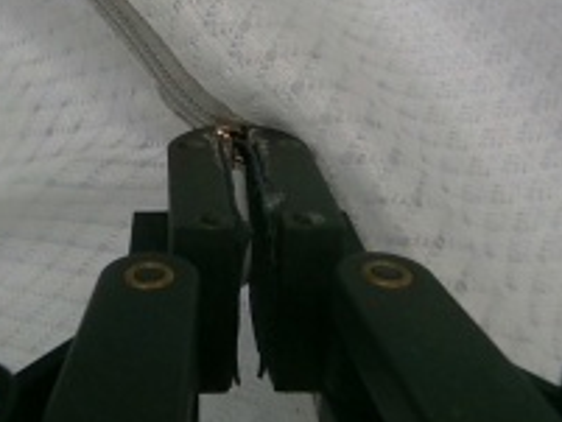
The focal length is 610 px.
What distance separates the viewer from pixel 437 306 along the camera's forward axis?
0.227 feet

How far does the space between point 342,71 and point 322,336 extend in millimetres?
52

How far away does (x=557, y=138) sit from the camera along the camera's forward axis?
129 millimetres

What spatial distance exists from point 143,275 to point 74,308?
5.2cm

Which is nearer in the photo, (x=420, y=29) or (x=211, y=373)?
(x=211, y=373)

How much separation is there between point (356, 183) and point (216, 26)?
1.39 inches

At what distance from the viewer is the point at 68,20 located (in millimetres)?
130

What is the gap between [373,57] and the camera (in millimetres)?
130

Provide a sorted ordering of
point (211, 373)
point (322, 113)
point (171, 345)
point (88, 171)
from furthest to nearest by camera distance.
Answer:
point (88, 171) → point (322, 113) → point (211, 373) → point (171, 345)

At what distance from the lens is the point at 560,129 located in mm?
129

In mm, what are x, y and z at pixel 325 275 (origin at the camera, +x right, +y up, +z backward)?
(5, -8, -79)

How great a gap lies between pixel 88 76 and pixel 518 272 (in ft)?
0.32

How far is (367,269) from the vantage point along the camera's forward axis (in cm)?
7.5

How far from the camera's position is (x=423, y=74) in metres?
0.13

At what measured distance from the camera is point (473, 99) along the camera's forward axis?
132mm

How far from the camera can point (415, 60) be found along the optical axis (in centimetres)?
13.5

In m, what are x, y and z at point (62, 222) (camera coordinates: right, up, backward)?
(-0.046, -0.002, -0.124)

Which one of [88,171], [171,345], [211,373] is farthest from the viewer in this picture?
[88,171]

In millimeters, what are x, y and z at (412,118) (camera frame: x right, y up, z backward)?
(27, 19, -130)

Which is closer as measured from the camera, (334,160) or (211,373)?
(211,373)

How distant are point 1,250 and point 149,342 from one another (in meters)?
0.09

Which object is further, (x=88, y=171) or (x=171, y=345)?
(x=88, y=171)
